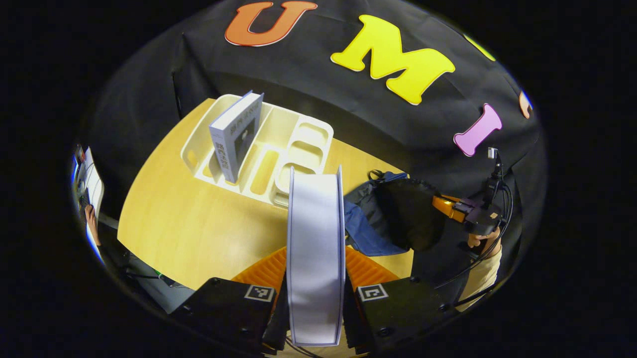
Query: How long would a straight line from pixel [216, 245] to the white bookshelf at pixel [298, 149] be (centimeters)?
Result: roughly 37.2 centimeters
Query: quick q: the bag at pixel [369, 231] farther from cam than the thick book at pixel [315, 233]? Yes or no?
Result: yes
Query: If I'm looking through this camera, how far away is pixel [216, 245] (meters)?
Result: roughly 0.331 meters
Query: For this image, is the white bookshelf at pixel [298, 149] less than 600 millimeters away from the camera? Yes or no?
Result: yes
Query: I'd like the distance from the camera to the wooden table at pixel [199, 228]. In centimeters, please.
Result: roughly 32.2 centimeters
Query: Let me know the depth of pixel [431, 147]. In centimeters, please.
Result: roughly 57.7 centimeters
